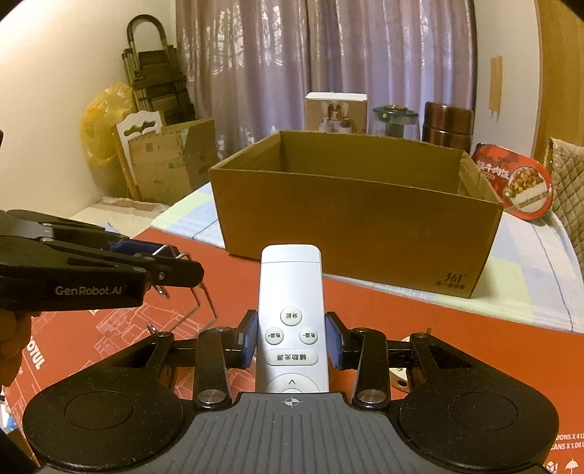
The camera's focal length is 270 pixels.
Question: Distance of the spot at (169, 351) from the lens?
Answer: 79 mm

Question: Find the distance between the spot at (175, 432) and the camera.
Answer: 43 mm

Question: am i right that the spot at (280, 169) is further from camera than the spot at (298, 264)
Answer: yes

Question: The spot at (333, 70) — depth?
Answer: 1207 mm

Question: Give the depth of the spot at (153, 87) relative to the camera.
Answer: 1405 mm

